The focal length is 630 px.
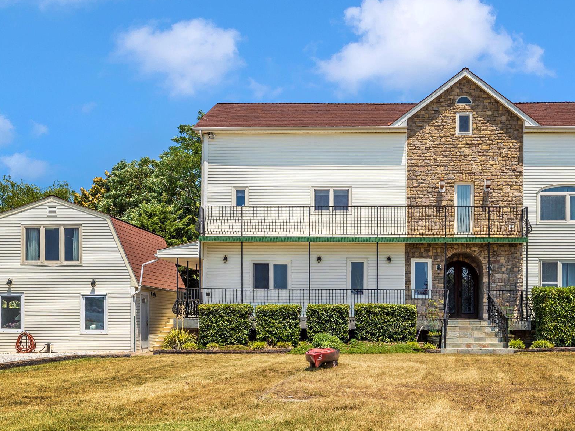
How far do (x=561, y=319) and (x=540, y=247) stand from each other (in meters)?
3.66

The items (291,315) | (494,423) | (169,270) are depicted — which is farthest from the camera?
(169,270)

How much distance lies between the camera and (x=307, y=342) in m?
20.7

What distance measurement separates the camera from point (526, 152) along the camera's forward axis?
75.2 ft

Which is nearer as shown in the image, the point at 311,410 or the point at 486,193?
the point at 311,410

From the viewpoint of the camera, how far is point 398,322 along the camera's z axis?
2044 cm

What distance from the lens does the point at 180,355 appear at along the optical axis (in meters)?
19.8

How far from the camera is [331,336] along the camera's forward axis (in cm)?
1902

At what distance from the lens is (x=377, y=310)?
67.5 feet

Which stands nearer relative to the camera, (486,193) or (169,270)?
(486,193)

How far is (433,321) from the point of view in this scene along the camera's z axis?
2106 centimetres

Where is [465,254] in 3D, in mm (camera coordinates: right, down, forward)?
(6602, 1436, 22988)

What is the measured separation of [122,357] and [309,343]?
235 inches

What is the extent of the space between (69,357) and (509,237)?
15.3 meters

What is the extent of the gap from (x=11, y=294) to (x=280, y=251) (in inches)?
382

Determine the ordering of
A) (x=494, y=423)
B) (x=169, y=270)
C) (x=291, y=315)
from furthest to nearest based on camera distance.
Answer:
(x=169, y=270)
(x=291, y=315)
(x=494, y=423)

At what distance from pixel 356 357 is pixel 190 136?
25.1m

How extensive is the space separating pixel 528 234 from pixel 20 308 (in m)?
18.4

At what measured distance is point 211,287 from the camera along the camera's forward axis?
22984mm

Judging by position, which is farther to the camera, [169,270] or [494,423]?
[169,270]

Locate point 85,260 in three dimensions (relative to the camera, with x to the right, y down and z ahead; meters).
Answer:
(-7.15, 1.60, 22.74)

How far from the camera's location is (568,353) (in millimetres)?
18457

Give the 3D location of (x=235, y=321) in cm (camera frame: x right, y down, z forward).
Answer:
(-170, 353, 2084)
